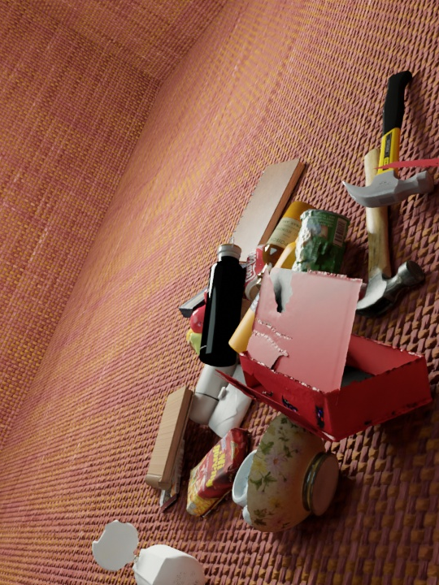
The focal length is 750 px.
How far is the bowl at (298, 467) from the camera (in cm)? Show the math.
Edges: (279, 416), (279, 532)
Physical size parallel to the image plane ~ 13.3 cm
Apparent size = 532 - 416 = 116 px
Depth = focal length * physical size / apparent size = 750 * 13.3 / 116 = 86.0 cm
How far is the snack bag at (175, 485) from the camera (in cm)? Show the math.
Edges: (184, 444), (160, 510)
Physical size parallel to the image plane ~ 12.3 cm
Apparent size = sqrt((184 - 160)**2 + (510 - 444)**2) = 70 px
Depth = focal length * physical size / apparent size = 750 * 12.3 / 70 = 131.8 cm
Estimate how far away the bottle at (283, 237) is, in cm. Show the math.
Edges: (304, 202), (266, 265)
Physical size parallel to the image plane ~ 12.0 cm
Apparent size = sqrt((304 - 266)**2 + (265 - 202)**2) = 74 px
Depth = focal length * physical size / apparent size = 750 * 12.0 / 74 = 121.6 cm
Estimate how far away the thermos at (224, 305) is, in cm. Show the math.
Edges: (230, 243), (218, 367)
Physical size parallel to the image plane ~ 21.2 cm
Apparent size = sqrt((230 - 218)**2 + (367 - 243)**2) = 125 px
Depth = focal length * physical size / apparent size = 750 * 21.2 / 125 = 127.2 cm
